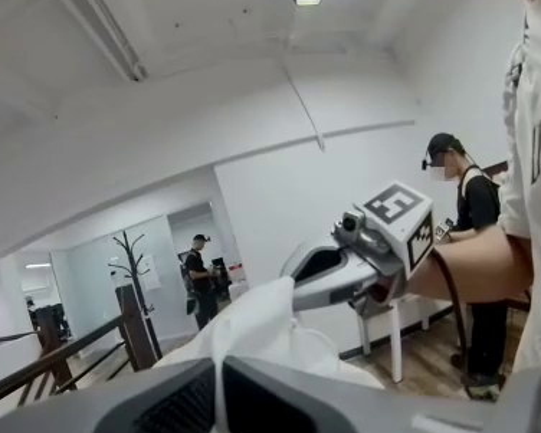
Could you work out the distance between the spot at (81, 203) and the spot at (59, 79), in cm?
144.1cm
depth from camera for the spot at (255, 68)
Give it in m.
2.170m
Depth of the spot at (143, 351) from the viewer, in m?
1.652m
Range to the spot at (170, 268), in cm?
369.8cm
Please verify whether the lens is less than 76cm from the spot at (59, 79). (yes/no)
no
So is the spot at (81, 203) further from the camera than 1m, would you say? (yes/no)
yes
